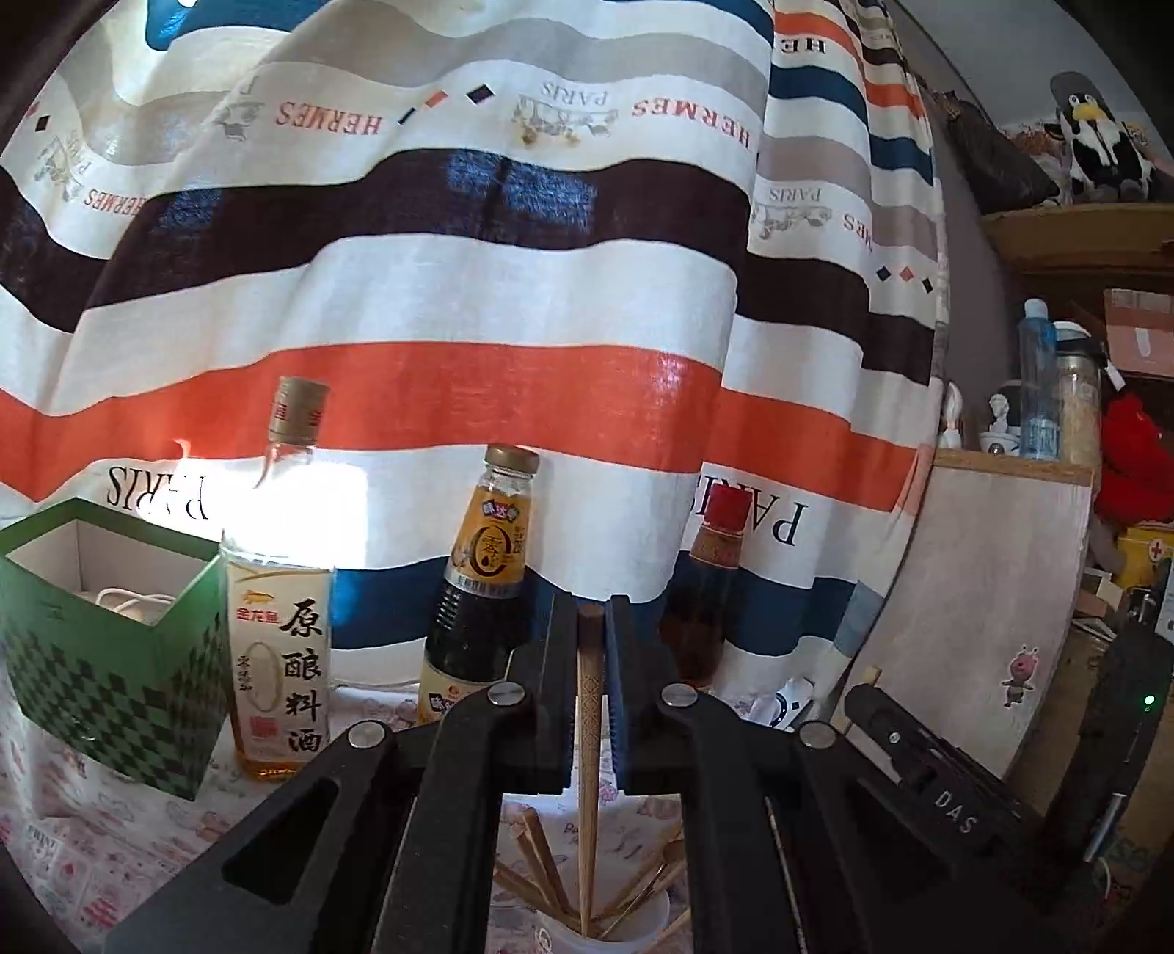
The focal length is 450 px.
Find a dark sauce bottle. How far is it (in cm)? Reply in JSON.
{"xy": [481, 588], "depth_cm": 26.1}
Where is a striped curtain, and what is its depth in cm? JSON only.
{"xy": [441, 294], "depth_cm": 23.9}
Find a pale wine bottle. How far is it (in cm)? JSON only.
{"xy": [283, 624], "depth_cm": 19.6}
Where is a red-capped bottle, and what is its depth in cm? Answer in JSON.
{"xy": [709, 588], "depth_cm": 34.8}
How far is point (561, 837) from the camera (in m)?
0.266
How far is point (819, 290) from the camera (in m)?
0.309
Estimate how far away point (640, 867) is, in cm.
27.1
